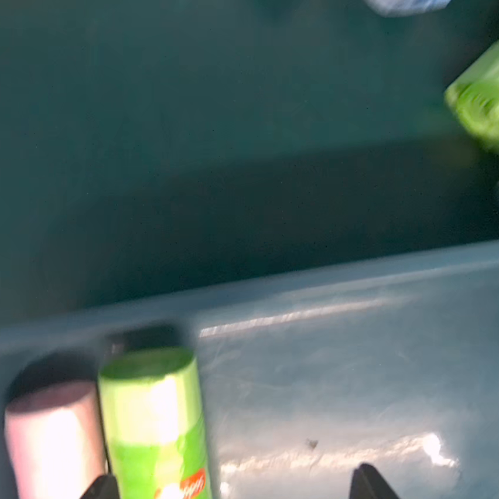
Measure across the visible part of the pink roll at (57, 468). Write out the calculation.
Physical size ~ 4.2 cm
Opposite edges: (14, 474), (105, 462)
Apparent size = sqrt((105 - 14)**2 + (474 - 462)**2) = 92 px
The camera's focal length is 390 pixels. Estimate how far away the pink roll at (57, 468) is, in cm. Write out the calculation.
Depth = focal length * physical size / apparent size = 390 * 4.2 / 92 = 17.8 cm
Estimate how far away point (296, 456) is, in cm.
22.1
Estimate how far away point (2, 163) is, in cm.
20.9
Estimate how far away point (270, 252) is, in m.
0.215
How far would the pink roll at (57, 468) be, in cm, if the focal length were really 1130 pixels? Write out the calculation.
Depth = focal length * physical size / apparent size = 1130 * 4.2 / 92 = 51.6 cm
